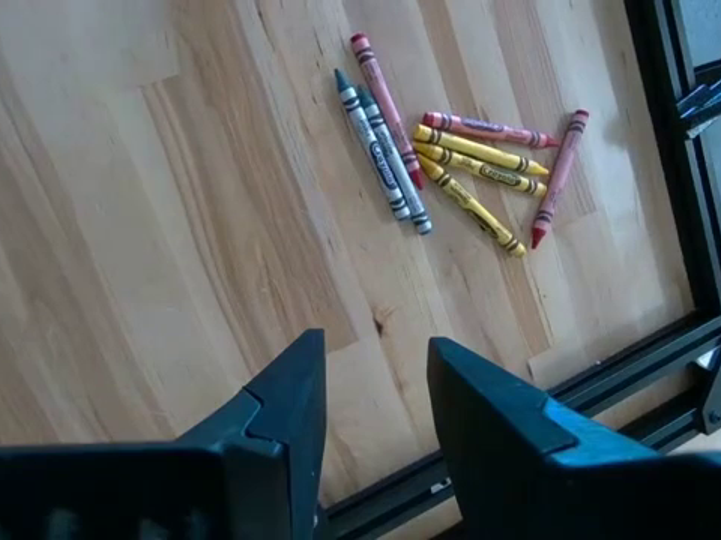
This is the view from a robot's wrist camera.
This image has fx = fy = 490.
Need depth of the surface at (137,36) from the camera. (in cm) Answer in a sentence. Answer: That's 23.7 centimetres.
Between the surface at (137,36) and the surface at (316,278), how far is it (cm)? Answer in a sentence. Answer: I'd say 15.3 centimetres.
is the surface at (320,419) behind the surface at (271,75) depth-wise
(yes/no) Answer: No.
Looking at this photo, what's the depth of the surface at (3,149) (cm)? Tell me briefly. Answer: Roughly 22.4 centimetres.
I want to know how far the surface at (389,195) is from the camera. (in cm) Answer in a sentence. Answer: Its depth is about 27.9 centimetres.
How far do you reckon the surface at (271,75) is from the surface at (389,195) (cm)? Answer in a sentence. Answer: They're about 9.1 centimetres apart.
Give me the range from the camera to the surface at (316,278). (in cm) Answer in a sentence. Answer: I'd estimate 27.6 centimetres.
